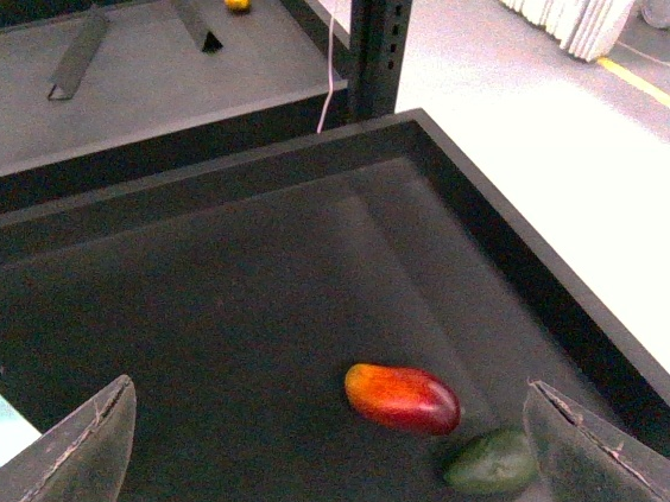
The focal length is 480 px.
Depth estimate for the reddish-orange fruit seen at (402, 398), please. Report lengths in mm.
487mm
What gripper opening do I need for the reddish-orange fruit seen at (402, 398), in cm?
6.5cm
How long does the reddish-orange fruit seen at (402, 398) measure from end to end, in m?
0.118m
